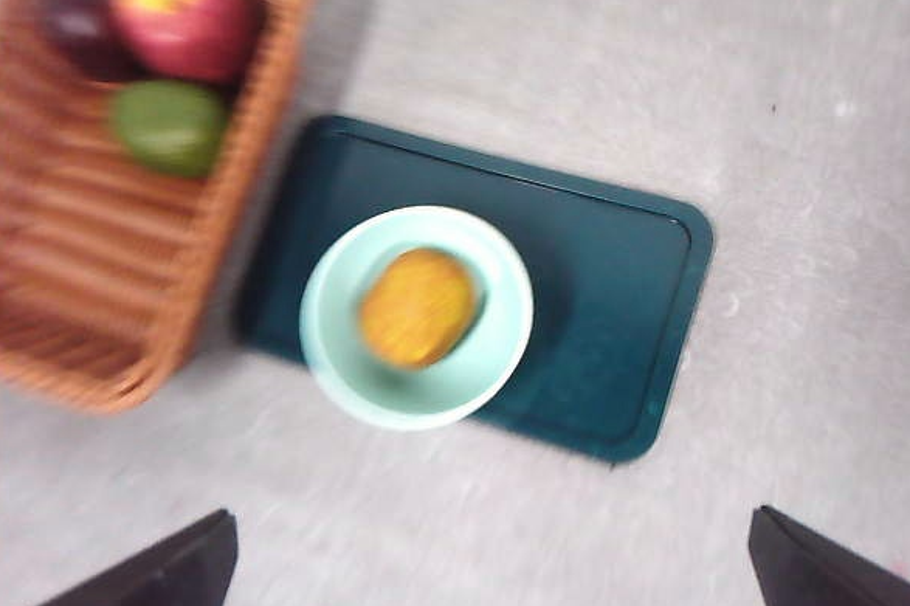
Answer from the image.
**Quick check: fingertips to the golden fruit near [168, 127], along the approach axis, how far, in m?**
0.319 m

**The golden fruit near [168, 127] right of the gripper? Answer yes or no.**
No

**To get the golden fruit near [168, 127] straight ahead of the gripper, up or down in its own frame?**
Up

